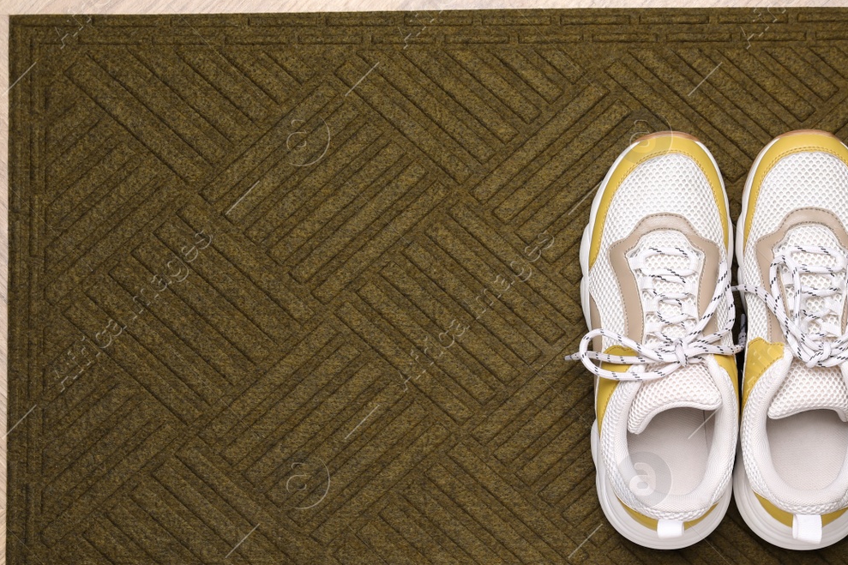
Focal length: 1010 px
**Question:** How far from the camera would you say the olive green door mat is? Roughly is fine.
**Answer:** 691 mm.

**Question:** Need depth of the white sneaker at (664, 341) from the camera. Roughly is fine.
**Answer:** 655 mm.

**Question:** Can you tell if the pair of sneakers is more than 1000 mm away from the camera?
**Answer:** No.

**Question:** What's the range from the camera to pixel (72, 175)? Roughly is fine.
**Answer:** 697 mm.

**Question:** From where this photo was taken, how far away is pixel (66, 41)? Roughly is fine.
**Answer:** 701 mm.

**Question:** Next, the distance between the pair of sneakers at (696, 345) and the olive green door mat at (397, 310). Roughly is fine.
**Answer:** 201 mm.

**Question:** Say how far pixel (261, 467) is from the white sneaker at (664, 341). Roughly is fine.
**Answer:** 284 mm.

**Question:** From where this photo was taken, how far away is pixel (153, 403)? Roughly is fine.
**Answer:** 694 mm.

